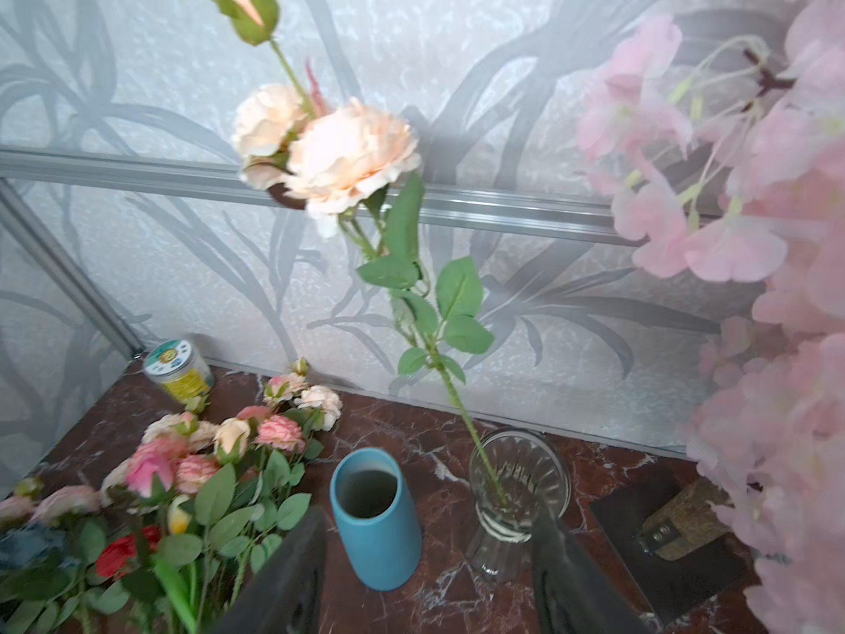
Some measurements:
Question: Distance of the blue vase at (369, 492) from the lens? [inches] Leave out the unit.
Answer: 15.8

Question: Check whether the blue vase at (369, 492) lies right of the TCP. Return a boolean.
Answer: false

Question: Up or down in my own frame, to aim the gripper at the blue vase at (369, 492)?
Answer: down

